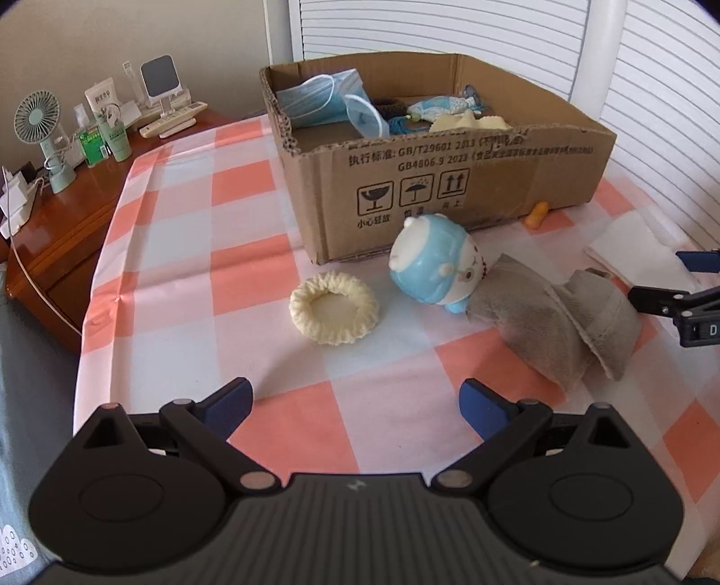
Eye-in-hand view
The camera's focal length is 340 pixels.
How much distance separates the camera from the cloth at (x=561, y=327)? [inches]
5.4 in.
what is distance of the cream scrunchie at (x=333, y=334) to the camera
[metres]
About 0.165 m from the camera.
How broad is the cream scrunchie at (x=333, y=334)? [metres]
I'd say 0.042 m.
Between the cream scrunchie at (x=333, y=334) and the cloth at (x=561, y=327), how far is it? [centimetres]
Somewhere around 11.1 cm.
